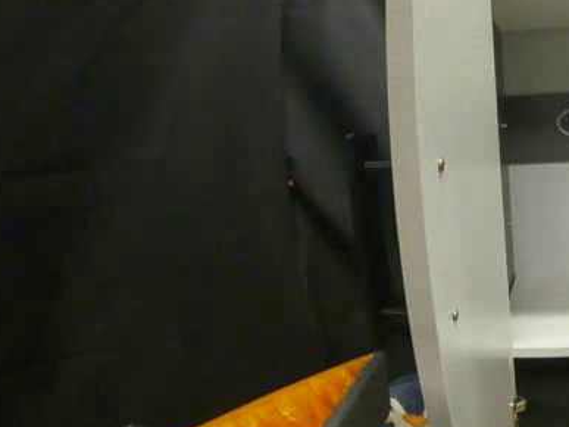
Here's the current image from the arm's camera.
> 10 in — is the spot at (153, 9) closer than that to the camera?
No
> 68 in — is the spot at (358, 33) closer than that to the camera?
Yes
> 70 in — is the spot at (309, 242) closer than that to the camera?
Yes
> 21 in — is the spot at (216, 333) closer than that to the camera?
No
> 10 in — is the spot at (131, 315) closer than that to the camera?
No
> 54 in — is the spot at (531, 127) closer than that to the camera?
Yes
